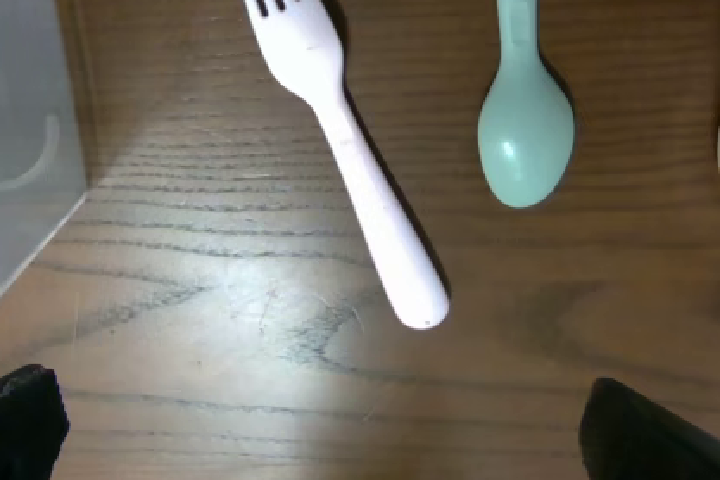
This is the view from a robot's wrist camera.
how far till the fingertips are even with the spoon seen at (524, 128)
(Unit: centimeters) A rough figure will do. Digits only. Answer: 12
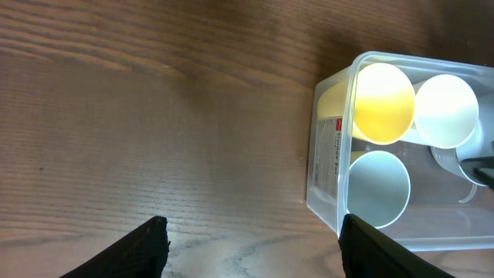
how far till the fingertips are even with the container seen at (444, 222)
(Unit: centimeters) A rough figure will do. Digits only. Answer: 22
